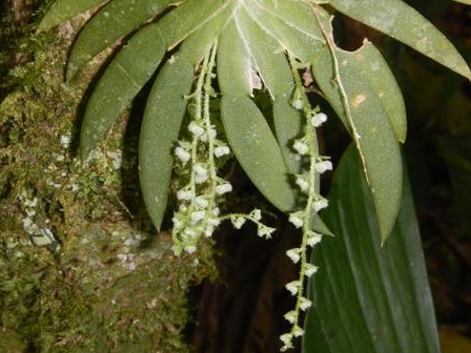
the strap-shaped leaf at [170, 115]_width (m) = 0.01
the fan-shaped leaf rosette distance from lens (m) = 0.25
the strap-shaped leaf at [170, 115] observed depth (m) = 0.25
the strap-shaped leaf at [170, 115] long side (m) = 0.06
